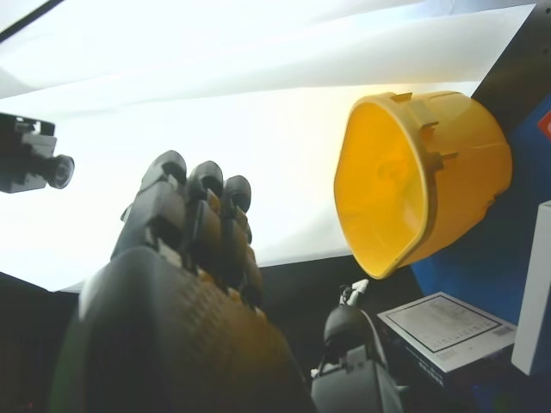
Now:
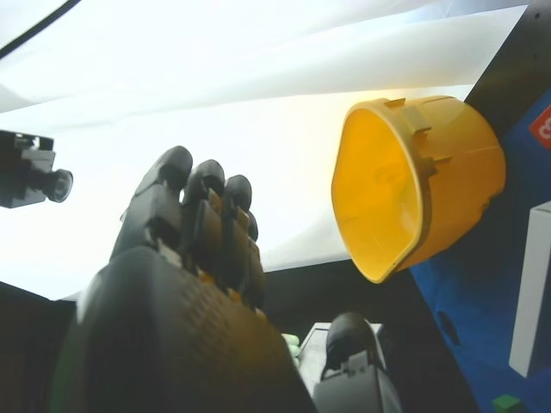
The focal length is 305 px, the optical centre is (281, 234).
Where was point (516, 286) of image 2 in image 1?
[519, 285]
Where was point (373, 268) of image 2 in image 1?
[374, 264]
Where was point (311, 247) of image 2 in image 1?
[312, 243]
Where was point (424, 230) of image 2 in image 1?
[428, 226]
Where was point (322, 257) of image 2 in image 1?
[323, 253]
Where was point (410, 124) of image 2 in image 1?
[417, 118]
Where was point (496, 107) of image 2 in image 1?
[504, 102]
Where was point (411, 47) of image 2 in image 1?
[420, 40]
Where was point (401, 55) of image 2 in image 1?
[409, 48]
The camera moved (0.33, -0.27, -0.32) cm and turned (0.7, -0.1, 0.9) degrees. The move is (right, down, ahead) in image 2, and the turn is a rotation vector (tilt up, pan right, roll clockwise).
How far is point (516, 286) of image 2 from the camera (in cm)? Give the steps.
Match in image 1: (519, 285)
Lens distortion: too large to triangulate
Estimated depth ≈ 32.8 cm
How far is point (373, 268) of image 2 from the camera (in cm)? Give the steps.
Match in image 1: (374, 264)
Lens distortion: small
Corrected for the turn = (374, 264) rotated by (-0.7, 0.1, -0.9) degrees = (375, 266)
Parallax in x = 375 − 373 = 2 px, too small to triangulate
Estimated depth ≈ 45.6 cm
